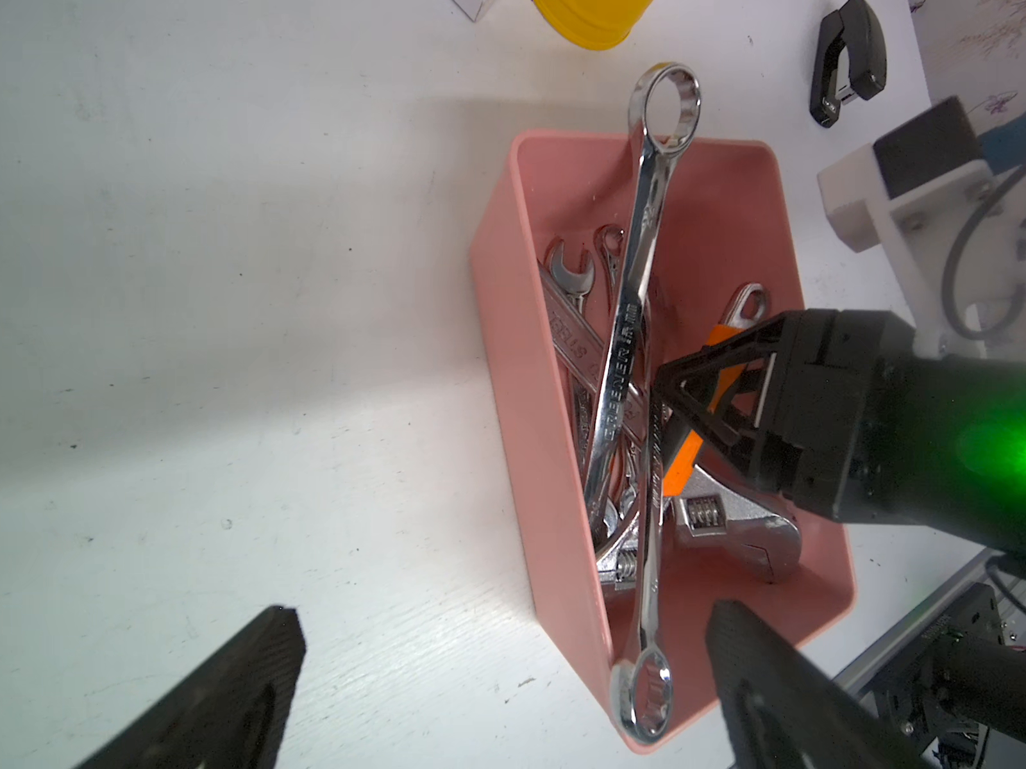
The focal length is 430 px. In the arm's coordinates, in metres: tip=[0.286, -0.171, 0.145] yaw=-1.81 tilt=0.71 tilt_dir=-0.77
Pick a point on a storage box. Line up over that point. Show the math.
Storage box: at (512, 398)
Spot straight below the gripper: (402, 519)
Offset right in the image ≈ 0.047 m
Offset up in the image ≈ 0.056 m
Image right, in the arm's axes = (cos(yaw), sin(yaw)) = (cos(-1.81), sin(-1.81)) = (-0.237, -0.972)
Image up, in the arm's axes = (-sin(yaw), cos(yaw)) = (0.972, -0.237)
Move = offset right · image right + offset up · image up = 0.047 · (-0.237, -0.972) + 0.056 · (0.972, -0.237) = (0.043, -0.059) m
Target = tip + move = (0.286, -0.171) + (0.043, -0.059) = (0.329, -0.230) m
Length of the move = √(0.043² + (-0.059)²) = 0.073 m
Lined up already (within 0.02 m)? 0.073 ≥ 0.02, so no
